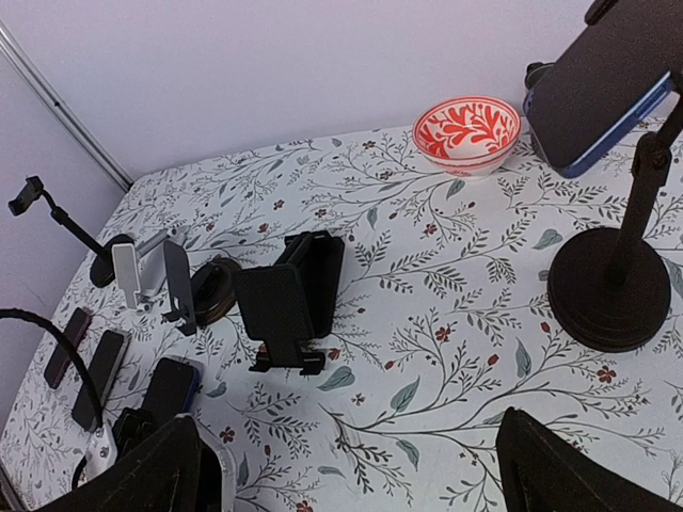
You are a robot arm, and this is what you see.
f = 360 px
Is the hand placed to the left of the black mount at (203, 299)? Return a boolean.
=> false
to avoid bumping into the black phone stand at (288, 298), should the gripper go left or right?
=> right
